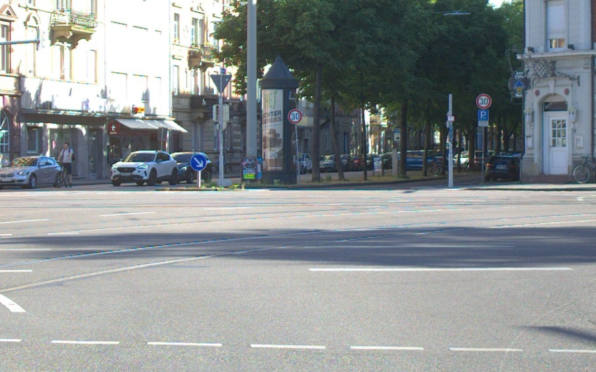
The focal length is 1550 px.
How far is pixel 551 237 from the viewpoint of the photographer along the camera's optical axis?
73.7ft

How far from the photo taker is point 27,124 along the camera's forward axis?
249 feet

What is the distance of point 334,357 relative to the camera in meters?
10.6

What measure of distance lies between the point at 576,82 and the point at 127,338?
161ft

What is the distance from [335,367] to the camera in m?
10.2

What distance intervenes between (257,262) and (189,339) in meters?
6.50

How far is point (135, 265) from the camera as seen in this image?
17311 mm

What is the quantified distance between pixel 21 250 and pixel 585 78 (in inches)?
1640

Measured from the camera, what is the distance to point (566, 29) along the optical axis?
2334 inches

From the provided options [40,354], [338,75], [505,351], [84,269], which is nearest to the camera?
[40,354]

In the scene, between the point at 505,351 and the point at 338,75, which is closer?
the point at 505,351

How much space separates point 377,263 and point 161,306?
16.8 ft

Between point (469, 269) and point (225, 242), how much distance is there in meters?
4.77

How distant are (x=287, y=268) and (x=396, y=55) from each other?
52790 mm

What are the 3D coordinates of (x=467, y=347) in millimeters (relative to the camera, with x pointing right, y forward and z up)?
(1206, 11097, -1146)

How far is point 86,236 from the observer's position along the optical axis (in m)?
22.1

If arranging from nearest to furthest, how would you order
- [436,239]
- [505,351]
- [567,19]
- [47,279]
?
[505,351] → [47,279] → [436,239] → [567,19]

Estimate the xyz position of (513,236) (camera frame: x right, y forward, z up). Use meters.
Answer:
(3.11, 22.52, -0.73)

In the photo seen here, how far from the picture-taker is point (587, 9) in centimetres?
5823

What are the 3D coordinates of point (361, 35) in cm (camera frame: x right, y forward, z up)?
(291, 7178, 691)

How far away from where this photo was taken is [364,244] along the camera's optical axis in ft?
67.9

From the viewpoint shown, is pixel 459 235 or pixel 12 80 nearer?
pixel 459 235
